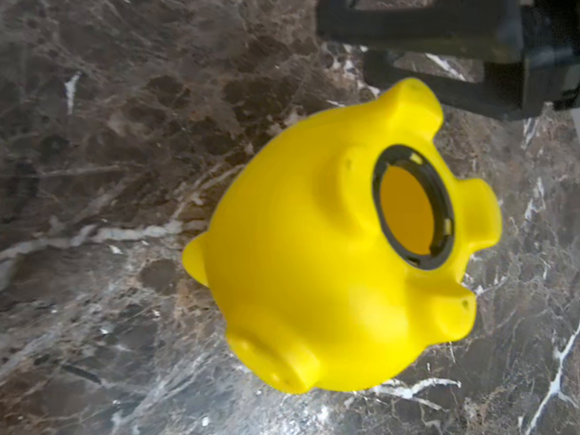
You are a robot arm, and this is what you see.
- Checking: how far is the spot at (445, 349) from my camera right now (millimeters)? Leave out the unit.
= 268
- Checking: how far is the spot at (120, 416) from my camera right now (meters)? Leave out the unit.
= 0.176
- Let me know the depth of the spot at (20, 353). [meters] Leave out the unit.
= 0.164
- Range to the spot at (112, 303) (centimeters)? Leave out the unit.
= 18.0
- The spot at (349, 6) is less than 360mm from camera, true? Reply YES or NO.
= YES.
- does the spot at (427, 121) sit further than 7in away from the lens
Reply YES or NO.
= NO.
